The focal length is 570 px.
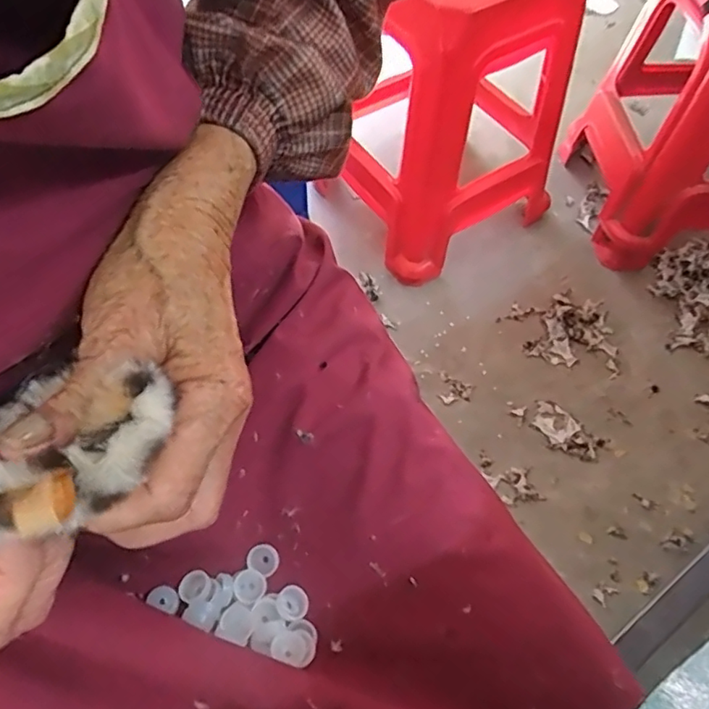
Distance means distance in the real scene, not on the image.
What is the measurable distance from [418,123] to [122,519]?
0.866m

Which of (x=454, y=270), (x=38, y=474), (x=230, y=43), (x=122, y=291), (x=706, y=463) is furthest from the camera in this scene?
(x=454, y=270)

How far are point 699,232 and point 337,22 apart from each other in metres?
1.123

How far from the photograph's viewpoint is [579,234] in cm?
122.9

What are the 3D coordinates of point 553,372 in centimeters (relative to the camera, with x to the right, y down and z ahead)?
(36.7, 3.4, 105.6)

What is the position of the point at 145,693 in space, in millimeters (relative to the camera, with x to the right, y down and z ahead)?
(-96, 155, 257)

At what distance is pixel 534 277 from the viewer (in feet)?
3.772

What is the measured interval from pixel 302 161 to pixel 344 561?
208 millimetres

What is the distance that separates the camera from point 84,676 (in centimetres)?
25.7

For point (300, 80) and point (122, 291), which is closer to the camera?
point (122, 291)

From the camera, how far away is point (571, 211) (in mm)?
1248

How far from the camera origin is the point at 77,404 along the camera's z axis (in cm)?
19.9

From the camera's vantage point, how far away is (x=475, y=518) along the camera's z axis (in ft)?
0.974

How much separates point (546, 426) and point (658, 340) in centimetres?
29.9

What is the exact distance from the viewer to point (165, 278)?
20.8 cm

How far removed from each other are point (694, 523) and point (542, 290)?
484mm

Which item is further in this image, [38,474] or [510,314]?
[510,314]

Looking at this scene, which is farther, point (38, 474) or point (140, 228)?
point (140, 228)

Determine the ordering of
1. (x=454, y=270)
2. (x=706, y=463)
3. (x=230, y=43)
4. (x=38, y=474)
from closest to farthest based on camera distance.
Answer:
(x=38, y=474) < (x=230, y=43) < (x=706, y=463) < (x=454, y=270)

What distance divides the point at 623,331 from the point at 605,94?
47.3 cm

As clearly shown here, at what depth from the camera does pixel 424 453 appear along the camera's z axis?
30.8cm

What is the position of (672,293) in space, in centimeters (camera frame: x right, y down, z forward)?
(62.7, -11.9, 113.7)

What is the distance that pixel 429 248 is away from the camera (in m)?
1.095
